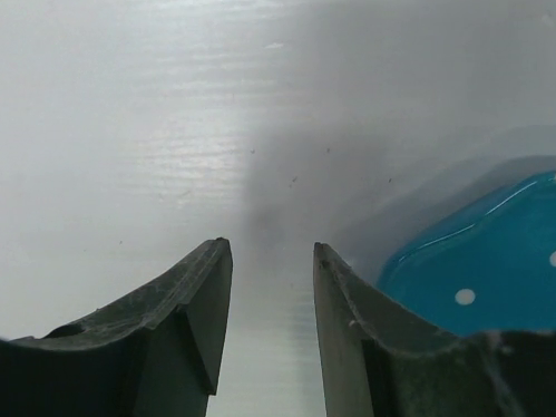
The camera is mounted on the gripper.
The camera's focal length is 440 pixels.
- Depth estimate for the point at x=239, y=162, please. Report lengths in centimeters.
- 16.6 centimetres
- How far apart, point to point, are the point at x=135, y=332 and the point at x=379, y=223 (centimeters)?
- 12.1 centimetres
- closest to cam between the point at x=135, y=332 and the point at x=129, y=124?
- the point at x=135, y=332
- Please tell me the depth of the point at x=489, y=224 as seen from the camera. Report lengths in centimeters.
- 16.5 centimetres
- Camera-to-point at x=535, y=223 range (centimeters)?
- 16.4 centimetres
- What's the camera depth reading for the point at x=9, y=206 (centimeters)?
- 18.4 centimetres
- Camera distance of the point at x=379, y=223 (centimeters)?
- 17.3 centimetres
